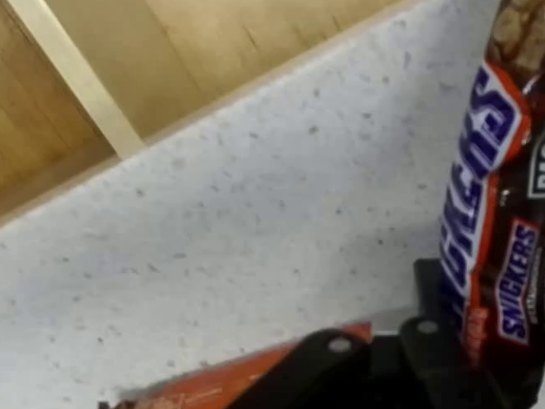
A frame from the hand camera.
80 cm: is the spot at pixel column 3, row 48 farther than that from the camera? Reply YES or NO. YES.
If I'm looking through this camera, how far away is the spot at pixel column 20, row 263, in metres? 0.218 m.
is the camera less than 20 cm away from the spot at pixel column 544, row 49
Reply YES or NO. YES.
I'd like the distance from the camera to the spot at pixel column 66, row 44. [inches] 10.0 in.
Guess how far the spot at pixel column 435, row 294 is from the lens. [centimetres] 14.0 cm.
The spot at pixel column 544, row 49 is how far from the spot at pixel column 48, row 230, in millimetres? 164 mm.
